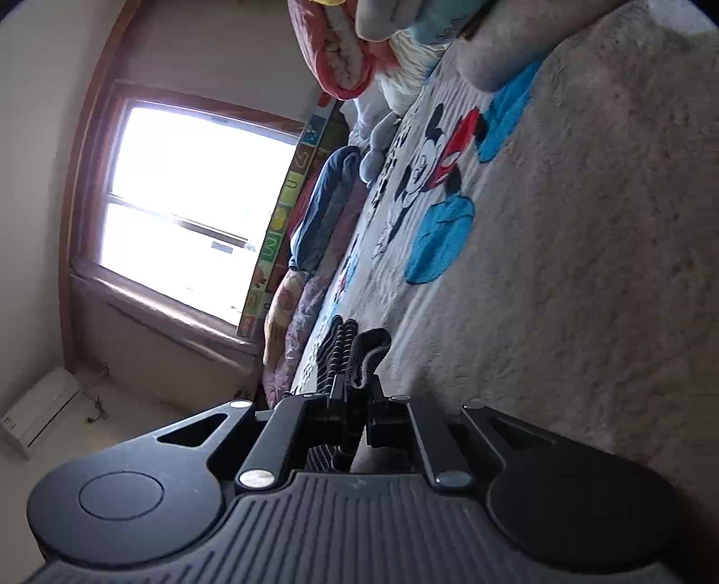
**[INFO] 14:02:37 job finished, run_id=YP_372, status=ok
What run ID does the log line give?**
The run ID is YP_372.

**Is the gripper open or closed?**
It is closed on a piece of fabric.

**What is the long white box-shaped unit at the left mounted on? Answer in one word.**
Wall

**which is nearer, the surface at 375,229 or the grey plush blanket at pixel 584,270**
the grey plush blanket at pixel 584,270

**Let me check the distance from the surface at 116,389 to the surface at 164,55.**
241.5 cm

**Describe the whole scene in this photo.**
A black gripper reaches over a plush grey surface with cartoon figures and blue patches on it, with a piece of dark fabric between its fingers. Folded cloth items and soft, plush things are piled along the far side. A bright window with a wooden frame is in the wall behind, and the view is tilted.

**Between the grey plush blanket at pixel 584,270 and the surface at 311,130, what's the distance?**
170.5 cm

